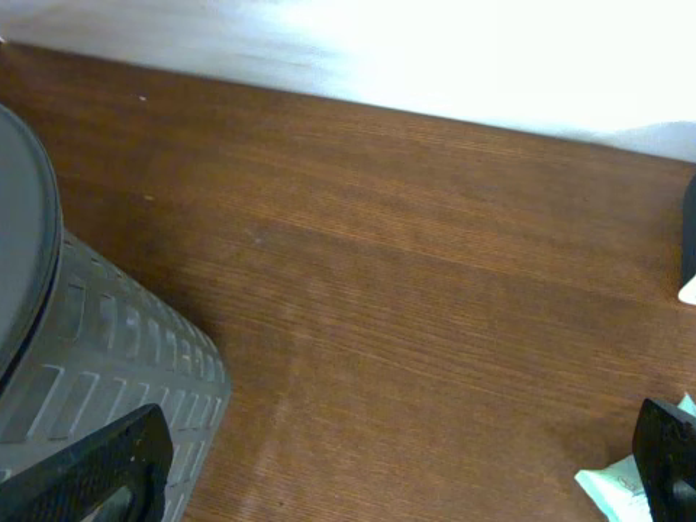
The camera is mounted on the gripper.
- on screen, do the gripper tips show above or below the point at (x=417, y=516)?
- above
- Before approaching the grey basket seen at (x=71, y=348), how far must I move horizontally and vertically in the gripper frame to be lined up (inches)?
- left by 5.1 in, down by 1.5 in
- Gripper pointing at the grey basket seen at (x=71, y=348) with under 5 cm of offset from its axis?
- no
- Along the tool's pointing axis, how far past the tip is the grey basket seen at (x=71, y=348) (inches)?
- 3.1 in
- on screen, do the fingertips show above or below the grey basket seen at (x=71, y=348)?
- below
